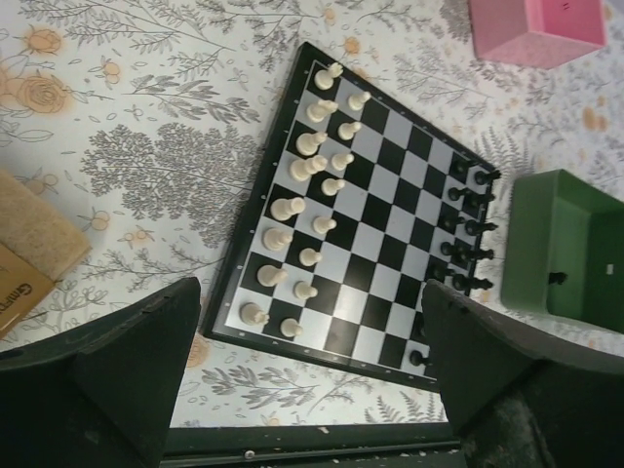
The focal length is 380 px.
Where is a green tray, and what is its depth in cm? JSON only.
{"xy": [566, 224], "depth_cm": 56.6}
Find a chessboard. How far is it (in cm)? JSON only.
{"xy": [406, 205], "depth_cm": 39.9}
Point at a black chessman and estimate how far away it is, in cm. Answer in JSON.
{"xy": [482, 177], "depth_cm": 44.6}
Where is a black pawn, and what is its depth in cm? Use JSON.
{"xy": [416, 360], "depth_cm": 39.2}
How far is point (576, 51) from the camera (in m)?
0.503
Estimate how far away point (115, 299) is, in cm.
28.5
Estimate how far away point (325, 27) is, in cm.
38.3
